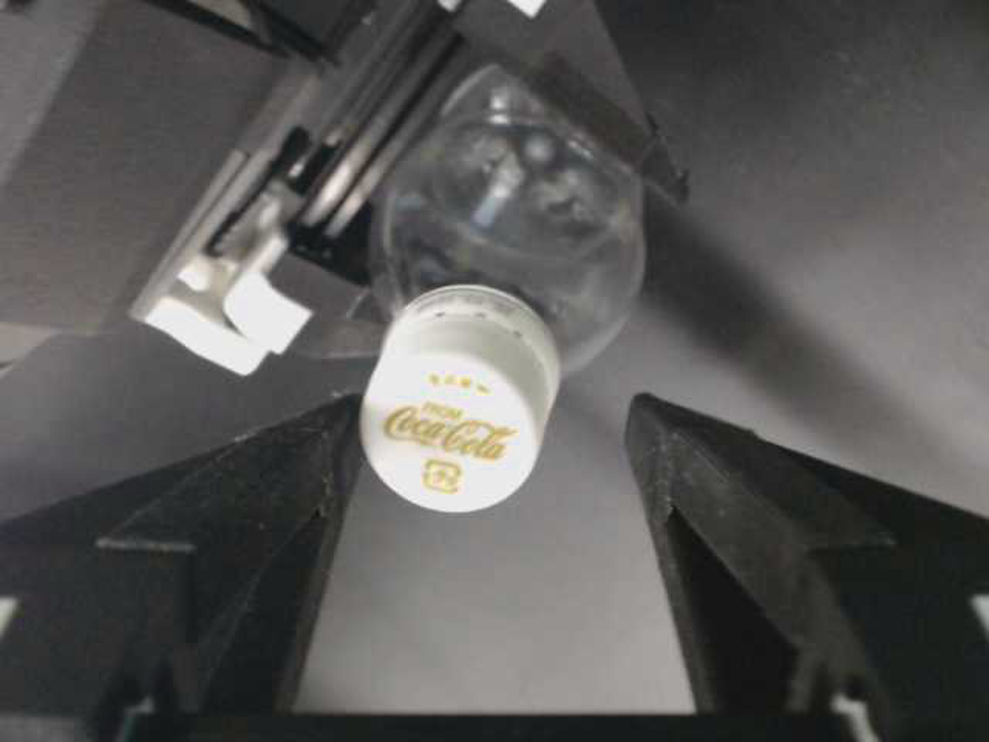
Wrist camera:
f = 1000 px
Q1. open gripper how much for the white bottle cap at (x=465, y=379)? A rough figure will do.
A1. 3 centimeters

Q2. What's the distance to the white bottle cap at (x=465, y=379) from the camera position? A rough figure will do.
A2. 17 centimeters

